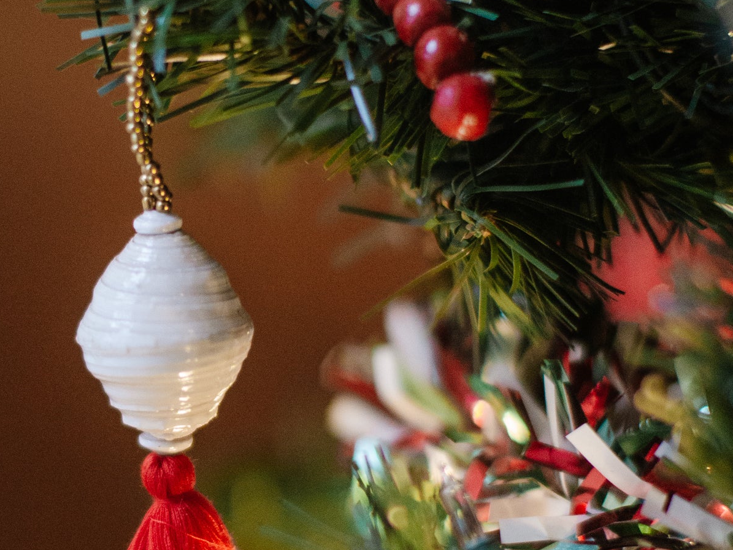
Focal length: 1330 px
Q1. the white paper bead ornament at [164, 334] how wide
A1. Probably around 3.0 cm.

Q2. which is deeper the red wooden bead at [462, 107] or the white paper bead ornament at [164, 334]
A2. The white paper bead ornament is further.

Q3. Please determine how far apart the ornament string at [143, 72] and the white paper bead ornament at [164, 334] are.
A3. roughly 4.3 cm

